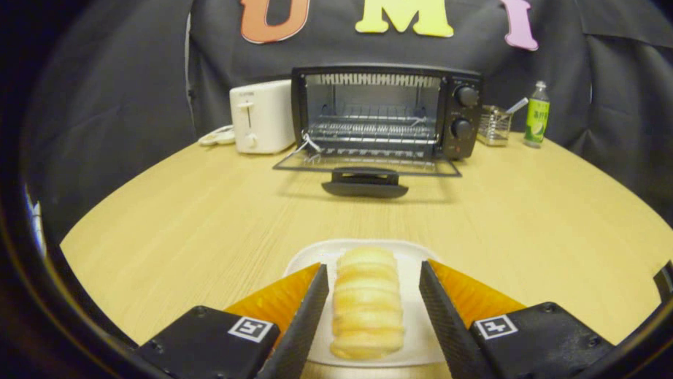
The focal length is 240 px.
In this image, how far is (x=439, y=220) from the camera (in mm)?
245

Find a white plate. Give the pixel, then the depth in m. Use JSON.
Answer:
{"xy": [413, 256], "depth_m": 0.197}

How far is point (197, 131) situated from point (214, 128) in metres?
0.096

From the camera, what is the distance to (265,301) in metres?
0.102

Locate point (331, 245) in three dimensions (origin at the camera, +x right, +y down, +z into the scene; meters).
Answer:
(-0.006, 0.059, 0.213)

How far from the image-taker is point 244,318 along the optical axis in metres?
0.079

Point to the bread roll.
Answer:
[367,303]

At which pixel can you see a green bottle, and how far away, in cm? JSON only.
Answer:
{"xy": [537, 113], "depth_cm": 39.2}

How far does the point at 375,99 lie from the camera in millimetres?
521

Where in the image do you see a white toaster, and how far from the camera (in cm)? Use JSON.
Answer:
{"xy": [262, 117], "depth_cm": 39.7}

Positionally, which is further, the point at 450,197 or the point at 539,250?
the point at 450,197

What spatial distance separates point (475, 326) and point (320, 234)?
0.194m

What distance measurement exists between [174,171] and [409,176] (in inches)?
18.15

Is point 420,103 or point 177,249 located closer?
point 177,249

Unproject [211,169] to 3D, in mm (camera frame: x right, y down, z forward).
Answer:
(-244, -39, 417)

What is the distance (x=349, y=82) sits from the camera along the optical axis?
0.328m

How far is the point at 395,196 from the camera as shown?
28.4cm

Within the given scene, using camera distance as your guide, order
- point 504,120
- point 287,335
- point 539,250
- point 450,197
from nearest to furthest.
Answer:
1. point 287,335
2. point 539,250
3. point 450,197
4. point 504,120

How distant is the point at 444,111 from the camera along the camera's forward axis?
1.042ft

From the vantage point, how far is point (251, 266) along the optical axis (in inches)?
8.16

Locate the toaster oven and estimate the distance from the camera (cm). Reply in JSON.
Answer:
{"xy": [387, 112], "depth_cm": 52.8}

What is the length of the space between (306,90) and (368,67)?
107 millimetres

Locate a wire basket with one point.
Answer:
(493,125)
